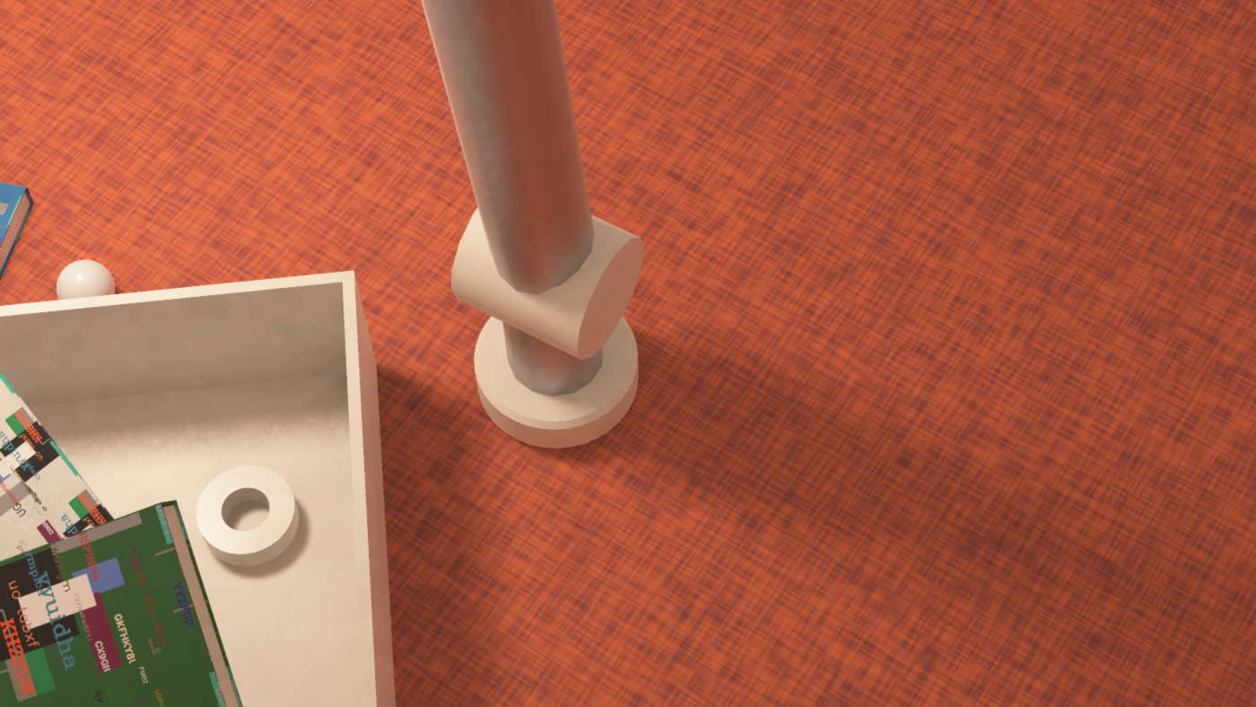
depth gap point (242,22) vs point (109,597): 1.4 ft.
depth at the ball at (84,281): 4.7 ft.
point (275,569) camera range: 4.4 ft.
point (818,564) range from camera: 4.4 ft.
measured distance the ball at (84,281) to point (242,22): 0.9 ft.
estimated depth of point (126,508): 4.5 ft.
point (728,550) depth value: 4.5 ft.
